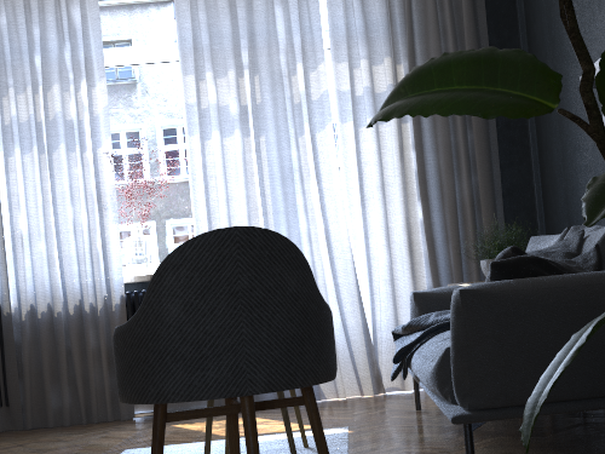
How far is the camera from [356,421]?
5039 mm

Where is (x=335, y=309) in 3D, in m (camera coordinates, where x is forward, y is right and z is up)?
(6.32, 0.20, -0.48)

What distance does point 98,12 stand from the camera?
652 centimetres

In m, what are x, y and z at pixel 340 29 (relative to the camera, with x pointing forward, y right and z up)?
(6.44, 0.23, 1.17)

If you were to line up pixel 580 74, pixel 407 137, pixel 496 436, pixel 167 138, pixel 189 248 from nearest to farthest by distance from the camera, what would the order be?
1. pixel 189 248
2. pixel 496 436
3. pixel 580 74
4. pixel 407 137
5. pixel 167 138

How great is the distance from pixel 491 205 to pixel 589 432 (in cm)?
256

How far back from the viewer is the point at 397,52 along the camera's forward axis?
6373 millimetres

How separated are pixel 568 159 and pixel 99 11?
313 cm

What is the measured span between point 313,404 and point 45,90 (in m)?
3.85

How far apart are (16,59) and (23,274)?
124 centimetres

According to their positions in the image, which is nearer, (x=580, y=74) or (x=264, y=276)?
(x=264, y=276)

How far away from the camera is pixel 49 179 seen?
646 cm

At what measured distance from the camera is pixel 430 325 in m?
4.73

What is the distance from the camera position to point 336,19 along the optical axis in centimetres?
644

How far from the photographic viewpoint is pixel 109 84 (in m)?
6.87

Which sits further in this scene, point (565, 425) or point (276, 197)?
point (276, 197)

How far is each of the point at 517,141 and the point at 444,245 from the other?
32.1 inches

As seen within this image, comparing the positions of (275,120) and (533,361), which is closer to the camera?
(533,361)

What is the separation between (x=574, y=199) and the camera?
5.43m

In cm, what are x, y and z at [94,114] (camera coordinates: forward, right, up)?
(643, -119, 65)

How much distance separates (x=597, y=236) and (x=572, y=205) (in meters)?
1.95

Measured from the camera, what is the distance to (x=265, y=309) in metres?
2.93

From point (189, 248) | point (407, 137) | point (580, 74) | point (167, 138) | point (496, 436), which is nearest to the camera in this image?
point (189, 248)
